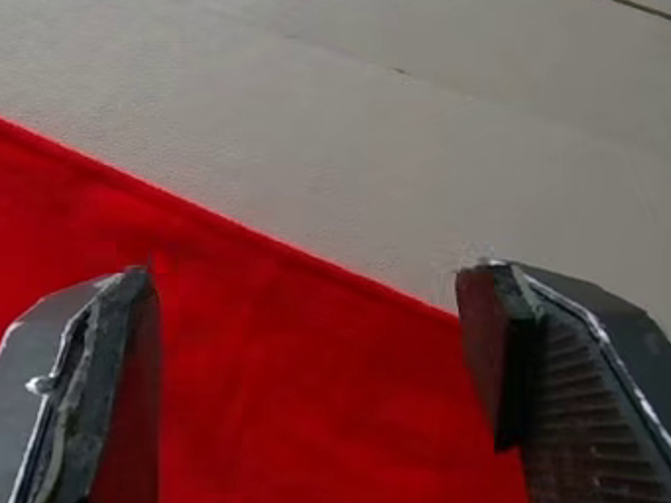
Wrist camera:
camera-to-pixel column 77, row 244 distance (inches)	5.3
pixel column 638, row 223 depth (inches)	5.9
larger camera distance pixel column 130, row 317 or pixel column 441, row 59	pixel column 441, row 59
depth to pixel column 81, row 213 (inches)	5.3
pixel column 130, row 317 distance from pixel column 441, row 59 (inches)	3.8
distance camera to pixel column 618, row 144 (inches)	6.0
